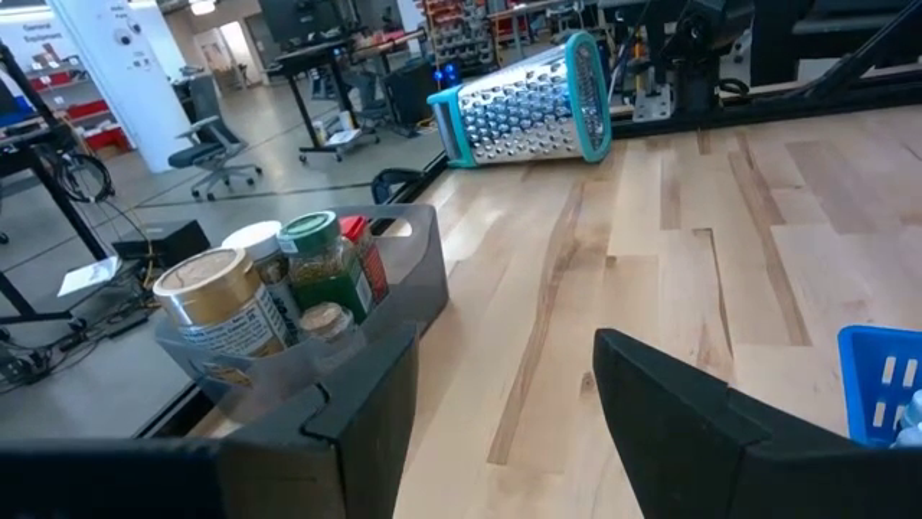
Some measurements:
<question>How far should the end effector advance along its axis to be level with the blue basket at pixel (886, 382) (centimetres)? Tell me briefly.</question>
<answer>8 cm from the fingertips.</answer>
<question>Am I to the right of the blue basket at pixel (886, 382), meaning I should slide left?</question>
<answer>no</answer>
<question>Please tell me how far I should go up or down in the tool frame to center on the blue basket at pixel (886, 382). Answer in centimetres. Answer in a sentence.</question>
<answer>Offset is 7 cm down.</answer>
